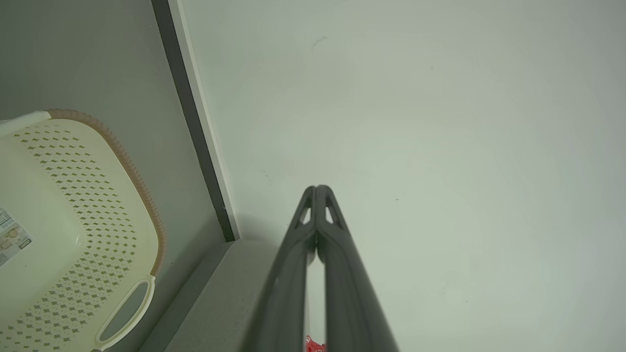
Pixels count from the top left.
Say the depth of the point at (x=272, y=48). (Unit: cm) Roughly is fine.
=> 38 cm
Estimate the real-world distance between the point at (x=272, y=48) and the point at (x=238, y=18). (Unit: cm) Roughly is fine.
=> 7 cm
How far off is the point at (x=238, y=18) from the point at (x=306, y=37)? (Unit: cm) Roughly is fine.
=> 11 cm
depth of the point at (x=238, y=18)
(Unit: cm) Roughly is fine.
=> 37 cm
From the point at (x=293, y=34), how far is the point at (x=227, y=36)? (Unit: cm) Roughly is fine.
=> 12 cm
Camera-to-point at (x=238, y=18) range? (Unit: cm) Roughly is fine.
=> 37 cm
Estimate how far from the lens the point at (x=306, y=37) is. (Unit: cm) Roughly is fine.
=> 36 cm
Give me the range from the camera to the point at (x=296, y=33). (Unit: cm) Roughly is fine.
=> 36 cm
